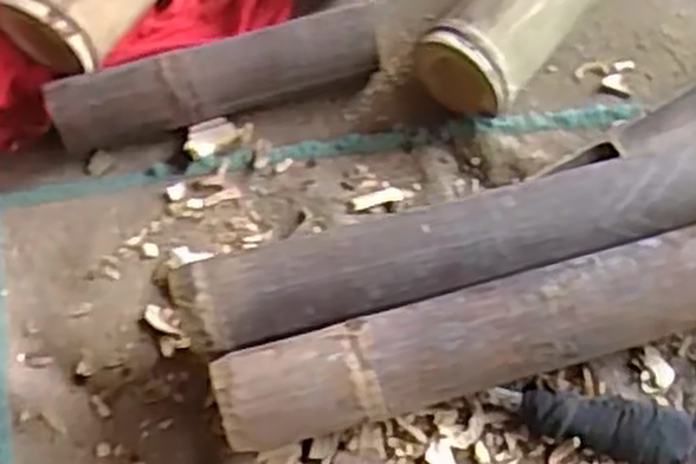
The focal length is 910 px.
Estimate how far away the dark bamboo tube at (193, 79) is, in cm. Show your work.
Edge pixels: (51, 126), (379, 38)
Actual size ≈ 24.2 cm
Size in the image = √((379 − 51)² + (126 − 38)²) = 340 px
Depth = focal length × actual size / size in the image = 910 × 24.2 / 340 = 64.8 cm
